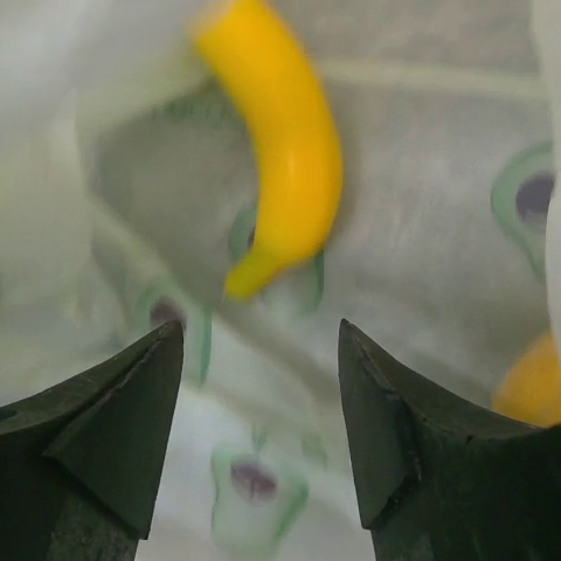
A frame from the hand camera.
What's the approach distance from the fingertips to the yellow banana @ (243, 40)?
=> ~10.1 centimetres
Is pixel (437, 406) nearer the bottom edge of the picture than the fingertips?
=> yes
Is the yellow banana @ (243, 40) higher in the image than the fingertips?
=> yes
